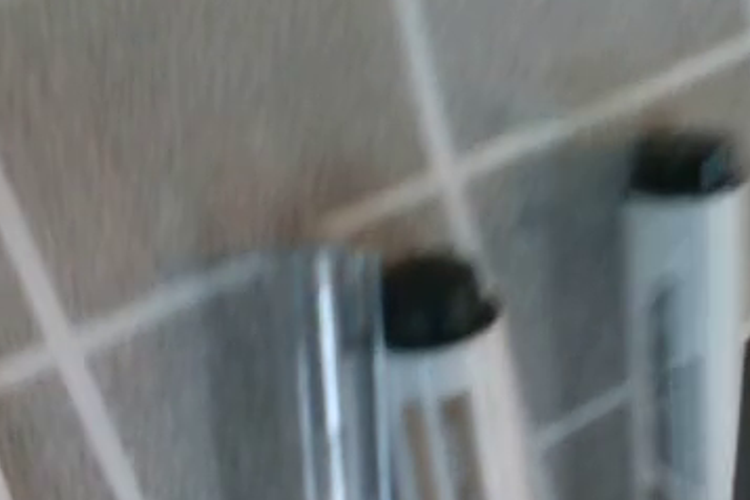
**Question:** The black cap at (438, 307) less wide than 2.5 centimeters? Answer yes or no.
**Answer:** Yes.

